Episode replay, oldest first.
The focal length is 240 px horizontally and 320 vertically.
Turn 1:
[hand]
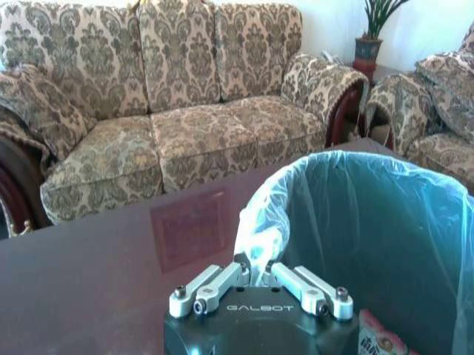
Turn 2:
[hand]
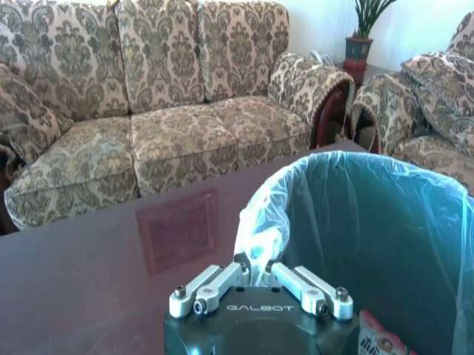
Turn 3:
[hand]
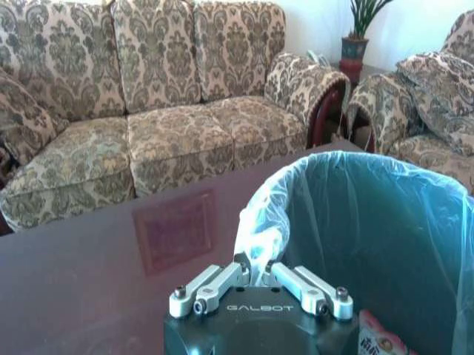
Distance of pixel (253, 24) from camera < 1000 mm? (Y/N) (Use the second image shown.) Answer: N
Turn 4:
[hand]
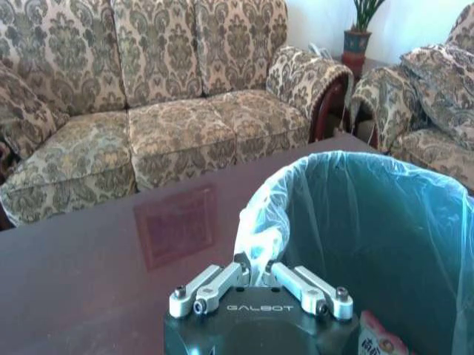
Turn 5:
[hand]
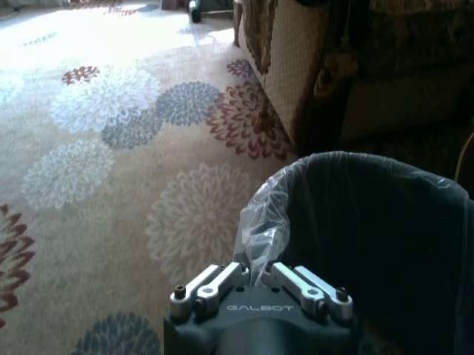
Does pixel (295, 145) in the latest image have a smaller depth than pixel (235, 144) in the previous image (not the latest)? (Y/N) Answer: Y
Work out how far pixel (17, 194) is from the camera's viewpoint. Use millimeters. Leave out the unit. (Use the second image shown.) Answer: 1053
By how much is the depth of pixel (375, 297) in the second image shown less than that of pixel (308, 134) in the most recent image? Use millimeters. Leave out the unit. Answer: 701
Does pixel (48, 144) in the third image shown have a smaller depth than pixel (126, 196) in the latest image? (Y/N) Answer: N
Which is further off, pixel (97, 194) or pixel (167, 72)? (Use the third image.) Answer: pixel (167, 72)
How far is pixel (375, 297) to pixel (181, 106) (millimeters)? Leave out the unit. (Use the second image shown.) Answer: 1593
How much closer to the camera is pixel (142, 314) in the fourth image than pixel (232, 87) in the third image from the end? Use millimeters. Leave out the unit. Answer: 1315
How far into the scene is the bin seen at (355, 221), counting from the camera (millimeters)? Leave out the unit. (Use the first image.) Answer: 324
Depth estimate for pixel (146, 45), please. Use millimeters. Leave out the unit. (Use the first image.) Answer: 1619
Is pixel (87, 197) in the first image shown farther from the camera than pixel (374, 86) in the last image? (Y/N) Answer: Y
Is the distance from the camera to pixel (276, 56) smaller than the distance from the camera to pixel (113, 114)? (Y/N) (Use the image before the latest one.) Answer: N
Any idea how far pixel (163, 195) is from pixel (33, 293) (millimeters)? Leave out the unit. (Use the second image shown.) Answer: 432
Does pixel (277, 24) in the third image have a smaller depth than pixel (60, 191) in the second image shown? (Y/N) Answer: N
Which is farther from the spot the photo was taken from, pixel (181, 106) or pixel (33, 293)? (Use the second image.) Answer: pixel (181, 106)
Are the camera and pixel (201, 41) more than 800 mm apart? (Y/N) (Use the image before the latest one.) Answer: Y
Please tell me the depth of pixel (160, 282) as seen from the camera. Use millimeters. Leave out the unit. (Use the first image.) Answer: 640
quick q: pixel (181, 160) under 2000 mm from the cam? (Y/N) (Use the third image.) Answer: Y
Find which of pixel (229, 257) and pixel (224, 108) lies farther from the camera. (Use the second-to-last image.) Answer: pixel (224, 108)
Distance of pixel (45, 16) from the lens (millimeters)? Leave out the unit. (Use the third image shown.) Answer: 1375
